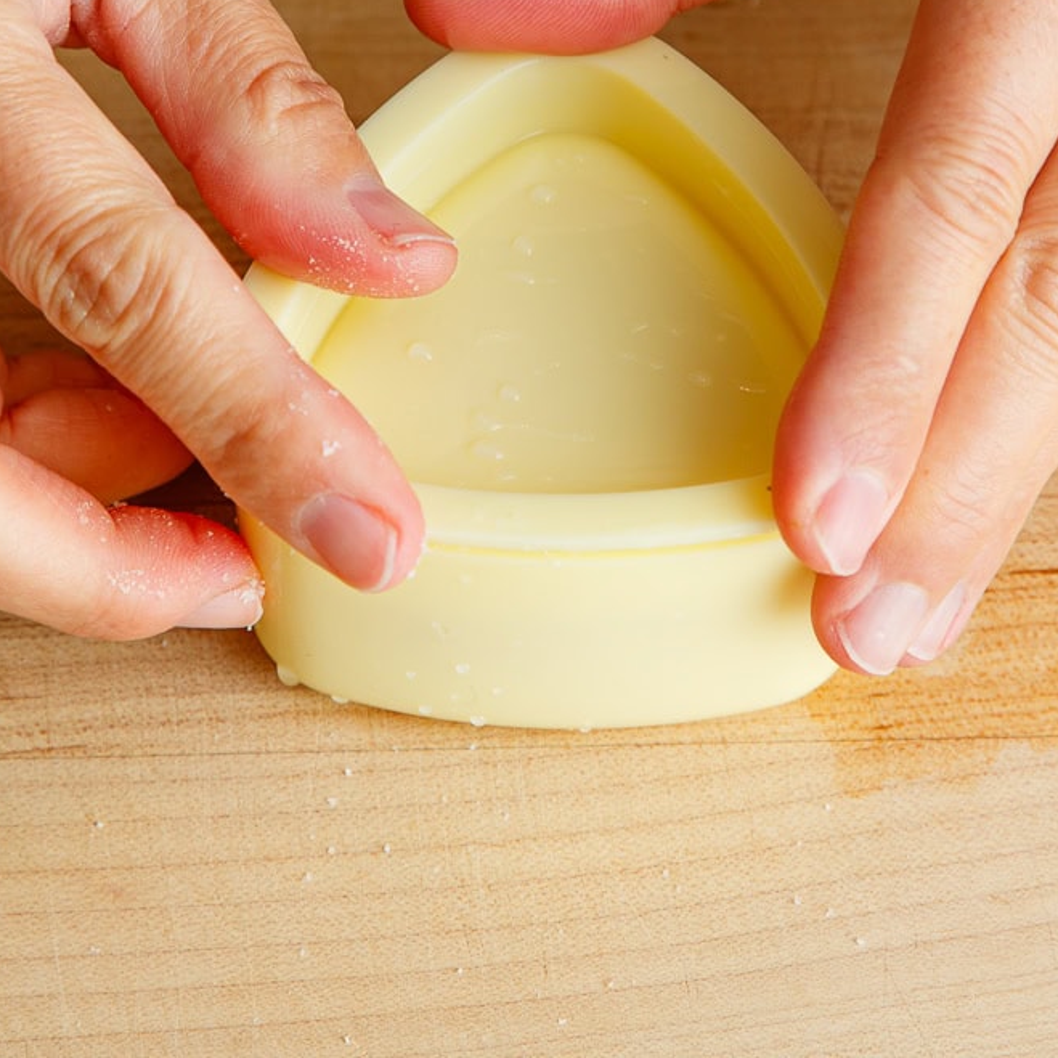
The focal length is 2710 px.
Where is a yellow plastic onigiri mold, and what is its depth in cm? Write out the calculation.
Position in the image: (572, 406)
Endpoints: (532, 723), (618, 53)
Span in the image = √((618 - 532)² + (723 - 53)²) = 675 px
Real span ≈ 8.8 cm
Distance = focal length · real span / span in the image = 2710 · 8.8 / 675 = 35.3 cm
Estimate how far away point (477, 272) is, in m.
0.363
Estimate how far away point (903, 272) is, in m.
0.322
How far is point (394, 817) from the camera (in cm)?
35.6
